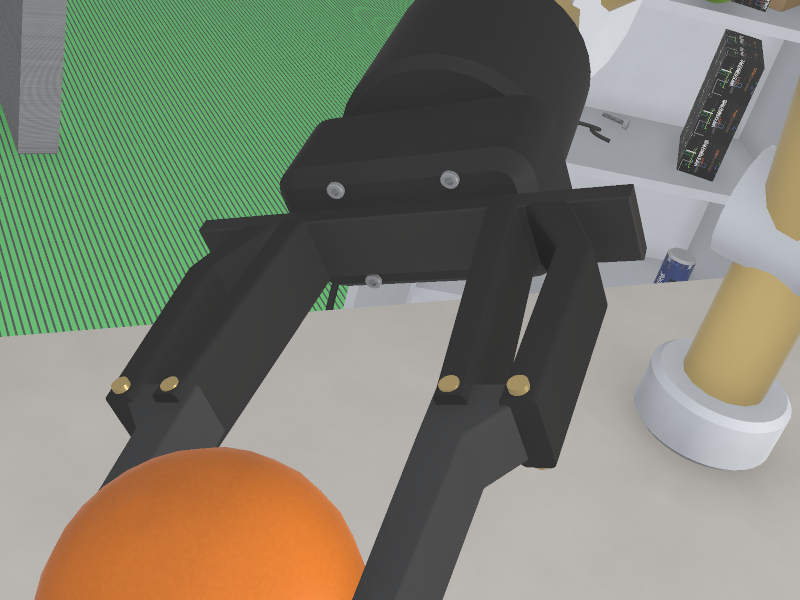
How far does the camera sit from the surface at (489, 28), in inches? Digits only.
11.7

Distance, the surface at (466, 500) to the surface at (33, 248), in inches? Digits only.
80.5

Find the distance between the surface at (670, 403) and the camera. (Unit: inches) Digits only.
21.3

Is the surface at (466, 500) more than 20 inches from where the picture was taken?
no

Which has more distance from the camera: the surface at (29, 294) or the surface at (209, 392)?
surface at (29, 294)

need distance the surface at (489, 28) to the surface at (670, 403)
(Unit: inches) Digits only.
12.0

